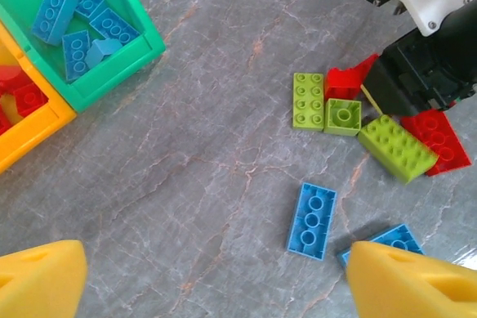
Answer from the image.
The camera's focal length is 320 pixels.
If the aim is to nudge the small blue block at (316, 204) so it ends up further from the lime green brick at (405, 156), should the gripper contact the small blue block at (316, 204) on its left or right side from the camera's perspective? Return JSON.

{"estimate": "right"}

If you average the pixel positions of the small blue block at (316, 204) and the lime green brick at (405, 156), is the result to the right or left of the small blue block at (316, 204)? Return JSON.

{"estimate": "right"}

